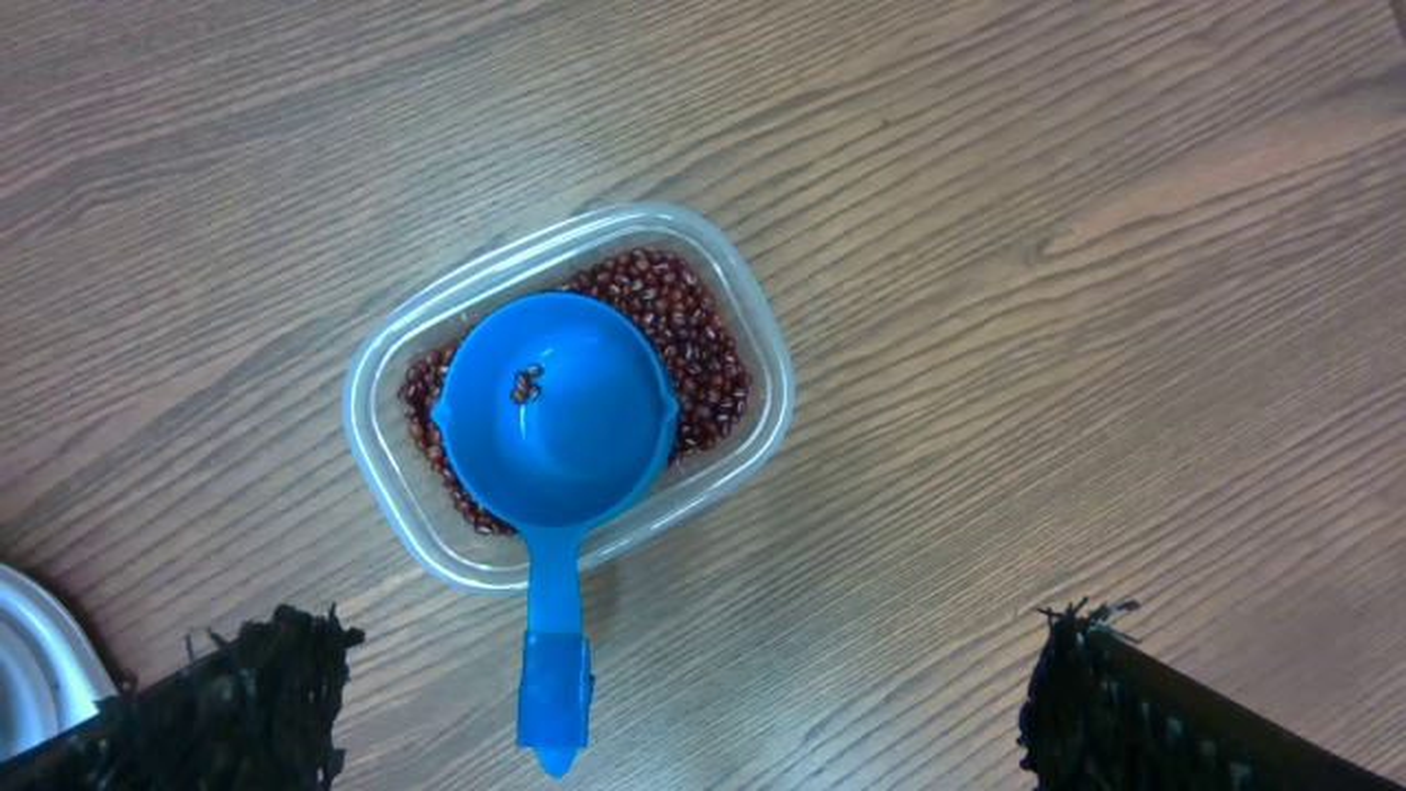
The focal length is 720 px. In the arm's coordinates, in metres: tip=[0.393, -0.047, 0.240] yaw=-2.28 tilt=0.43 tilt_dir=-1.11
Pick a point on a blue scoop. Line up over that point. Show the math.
Blue scoop: at (559, 458)
Where the gripper would land: (615, 468)
Gap right in the picture: about -0.021 m
Gap up in the picture: about 0.003 m
Picture right, in the arm's axes = (cos(yaw), sin(yaw)) = (cos(-2.28), sin(-2.28)) = (-0.651, -0.759)
Picture up, in the arm's axes = (-sin(yaw), cos(yaw)) = (0.759, -0.651)
Move = gap right * picture right + gap up * picture up = -0.021 * (-0.651, -0.759) + 0.003 * (0.759, -0.651) = (0.016, 0.014) m
Target = tip + move = (0.393, -0.047) + (0.016, 0.014) = (0.409, -0.033) m
Distance to move = sqrt(0.016^2 + 0.014^2) = 0.021 m
Lined up already (within 0.02 m)? 0.021 >= 0.02, so no
